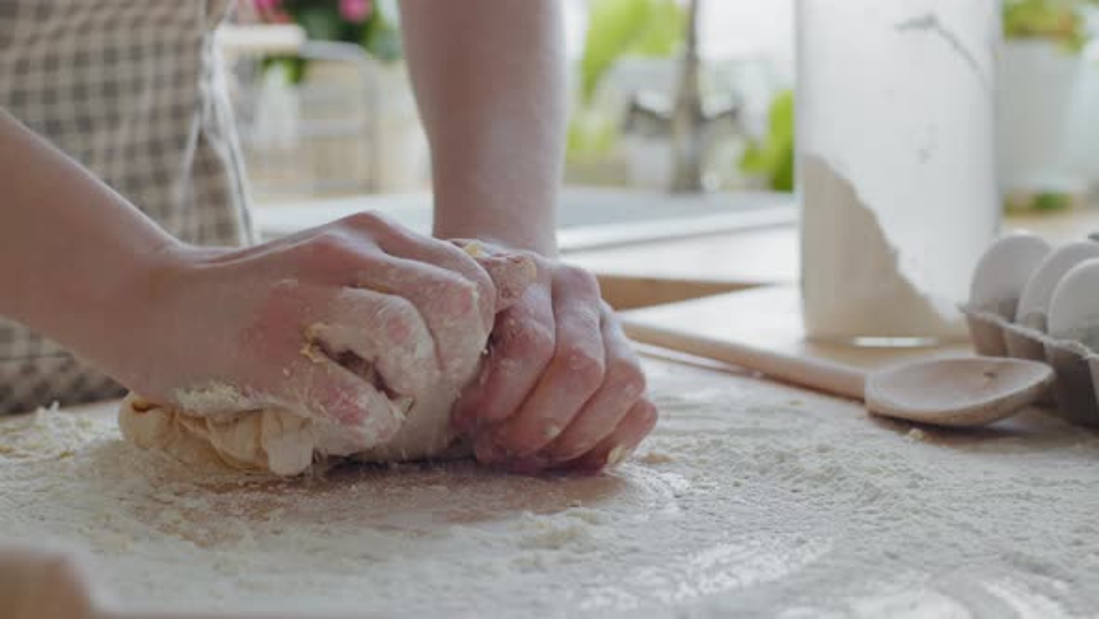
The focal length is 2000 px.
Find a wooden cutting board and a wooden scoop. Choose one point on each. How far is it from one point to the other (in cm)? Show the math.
Wooden cutting board: pixel (768, 327), depth: about 125.5 cm
Wooden scoop: pixel (893, 383), depth: about 104.7 cm
Gap across the image: about 5.1 cm
Depth gap = 125.5 - 104.7 = 20.8 cm
Straight-line distance = sqrt(gap across the image^2 + depth gap^2) = sqrt(5.1^2 + 20.8^2) = 21.4 cm
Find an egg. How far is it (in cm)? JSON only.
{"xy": [1006, 273], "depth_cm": 107.0}
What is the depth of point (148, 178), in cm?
119.9
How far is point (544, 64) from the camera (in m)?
1.094
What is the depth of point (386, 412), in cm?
85.3
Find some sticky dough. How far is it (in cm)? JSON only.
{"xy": [310, 433], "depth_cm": 88.7}
